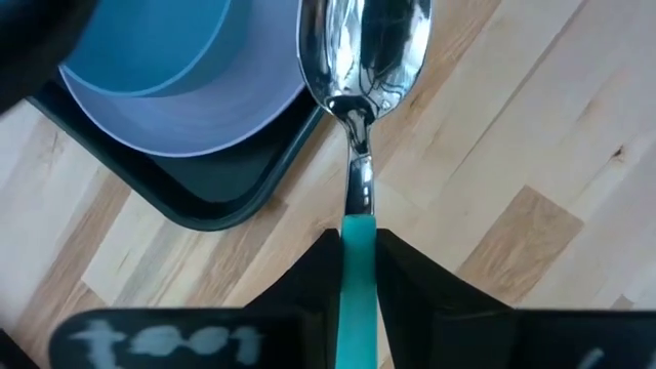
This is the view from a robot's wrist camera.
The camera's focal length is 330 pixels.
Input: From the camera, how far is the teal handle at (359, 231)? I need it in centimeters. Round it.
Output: 10 cm
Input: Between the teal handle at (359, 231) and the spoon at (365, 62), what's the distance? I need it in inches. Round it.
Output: 2 in
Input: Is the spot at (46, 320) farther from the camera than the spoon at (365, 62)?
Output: yep
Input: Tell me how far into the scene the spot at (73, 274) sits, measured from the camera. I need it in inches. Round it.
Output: 13 in
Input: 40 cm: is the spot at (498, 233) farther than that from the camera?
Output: nope
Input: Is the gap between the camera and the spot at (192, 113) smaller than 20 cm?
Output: nope
